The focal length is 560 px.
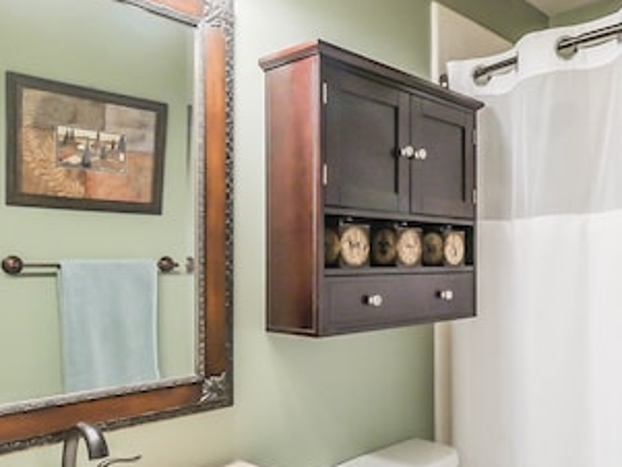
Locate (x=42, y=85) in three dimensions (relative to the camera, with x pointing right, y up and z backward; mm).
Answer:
(-467, 264, -1184)

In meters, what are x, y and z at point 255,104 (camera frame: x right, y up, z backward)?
(-0.11, 0.31, -1.43)

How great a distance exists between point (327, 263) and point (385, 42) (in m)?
0.79

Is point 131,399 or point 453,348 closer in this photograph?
point 131,399

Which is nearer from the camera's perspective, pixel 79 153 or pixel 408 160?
pixel 79 153

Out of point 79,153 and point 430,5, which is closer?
point 79,153

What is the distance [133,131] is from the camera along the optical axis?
1276mm

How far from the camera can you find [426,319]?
4.90 ft

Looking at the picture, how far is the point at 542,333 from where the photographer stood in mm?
1555

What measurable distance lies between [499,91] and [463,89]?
126 millimetres

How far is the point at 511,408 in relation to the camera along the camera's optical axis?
1623mm

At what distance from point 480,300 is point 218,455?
0.91 metres

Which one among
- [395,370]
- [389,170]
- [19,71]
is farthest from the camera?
[395,370]

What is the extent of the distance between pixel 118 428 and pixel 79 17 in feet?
2.64

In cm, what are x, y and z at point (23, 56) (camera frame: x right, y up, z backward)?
(-49, 31, -117)

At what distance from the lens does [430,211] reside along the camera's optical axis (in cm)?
153

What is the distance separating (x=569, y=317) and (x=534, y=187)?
41cm

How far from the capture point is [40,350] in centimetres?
114

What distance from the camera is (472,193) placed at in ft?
5.41

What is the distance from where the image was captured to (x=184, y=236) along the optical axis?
51.6 inches

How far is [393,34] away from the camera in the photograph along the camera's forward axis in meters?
1.76

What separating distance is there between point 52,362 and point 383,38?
4.04 feet

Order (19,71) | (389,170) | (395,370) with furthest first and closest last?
1. (395,370)
2. (389,170)
3. (19,71)
